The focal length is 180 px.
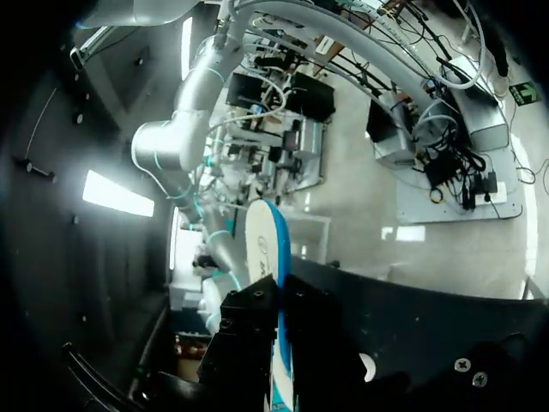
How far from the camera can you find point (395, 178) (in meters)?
1.023

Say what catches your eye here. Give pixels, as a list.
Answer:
- insole (262, 253)

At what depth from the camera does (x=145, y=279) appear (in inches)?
166.91

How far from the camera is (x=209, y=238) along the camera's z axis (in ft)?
1.903

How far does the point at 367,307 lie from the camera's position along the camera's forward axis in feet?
1.063

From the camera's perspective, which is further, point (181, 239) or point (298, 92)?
point (181, 239)

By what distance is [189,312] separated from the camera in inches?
61.56

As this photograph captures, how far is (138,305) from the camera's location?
3.435m

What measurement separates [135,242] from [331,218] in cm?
477.3

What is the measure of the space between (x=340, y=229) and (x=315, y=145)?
98.6 centimetres

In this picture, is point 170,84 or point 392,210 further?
point 170,84

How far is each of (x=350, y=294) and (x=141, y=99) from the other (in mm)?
4244

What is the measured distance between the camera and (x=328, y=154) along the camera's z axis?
1.861m

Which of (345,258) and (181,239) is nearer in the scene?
(345,258)

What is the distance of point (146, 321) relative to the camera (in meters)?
3.242

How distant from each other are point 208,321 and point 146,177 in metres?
4.610

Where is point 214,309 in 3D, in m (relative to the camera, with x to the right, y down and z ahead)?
(-0.184, 0.278, 0.439)

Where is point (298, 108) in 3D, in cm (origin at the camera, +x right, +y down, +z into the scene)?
(23.3, -119.5, 186.8)
